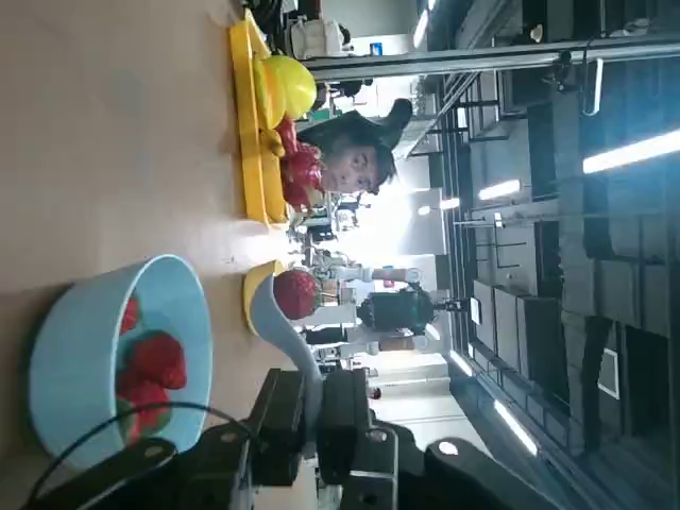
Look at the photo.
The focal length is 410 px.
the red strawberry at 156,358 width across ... 3.4 cm
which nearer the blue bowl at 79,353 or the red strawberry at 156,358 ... The blue bowl
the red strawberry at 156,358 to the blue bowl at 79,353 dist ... 7.4 cm
